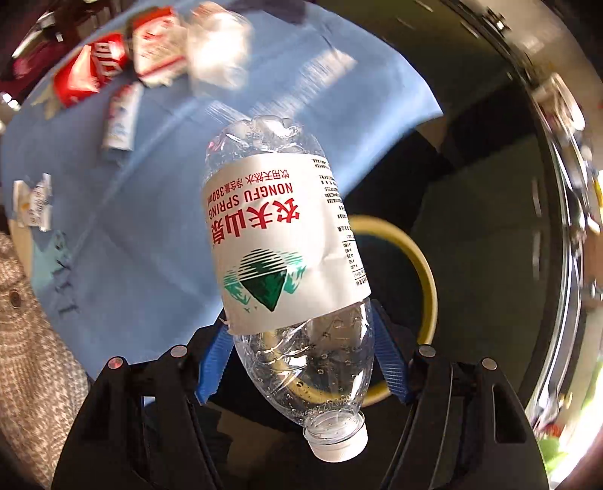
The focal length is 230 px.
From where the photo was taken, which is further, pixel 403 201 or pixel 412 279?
pixel 403 201

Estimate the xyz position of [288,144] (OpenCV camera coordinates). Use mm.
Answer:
(-5, -45, 93)

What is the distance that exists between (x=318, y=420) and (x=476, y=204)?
829mm

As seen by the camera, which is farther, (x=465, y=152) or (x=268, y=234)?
(x=465, y=152)

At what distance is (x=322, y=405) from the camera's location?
0.083 m

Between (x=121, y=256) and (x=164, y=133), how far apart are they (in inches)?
4.60

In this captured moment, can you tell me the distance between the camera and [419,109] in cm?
26.9

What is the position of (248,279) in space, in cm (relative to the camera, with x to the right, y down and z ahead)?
(-1.7, 1.1, 7.9)

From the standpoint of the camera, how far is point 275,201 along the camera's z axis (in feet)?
0.271

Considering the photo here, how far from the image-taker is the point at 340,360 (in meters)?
0.084

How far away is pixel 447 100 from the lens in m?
1.184

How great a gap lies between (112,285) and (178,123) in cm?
15.7

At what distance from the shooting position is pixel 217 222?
0.087m

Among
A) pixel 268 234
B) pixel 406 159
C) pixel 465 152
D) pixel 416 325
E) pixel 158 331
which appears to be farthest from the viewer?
pixel 406 159

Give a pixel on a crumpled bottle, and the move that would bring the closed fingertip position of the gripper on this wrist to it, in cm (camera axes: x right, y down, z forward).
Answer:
[286, 241], offset (-0.6, -3.9, -4.9)

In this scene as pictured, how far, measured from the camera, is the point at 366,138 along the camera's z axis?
0.703 ft

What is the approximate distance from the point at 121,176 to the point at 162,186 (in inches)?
1.92

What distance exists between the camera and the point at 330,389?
3.27 inches
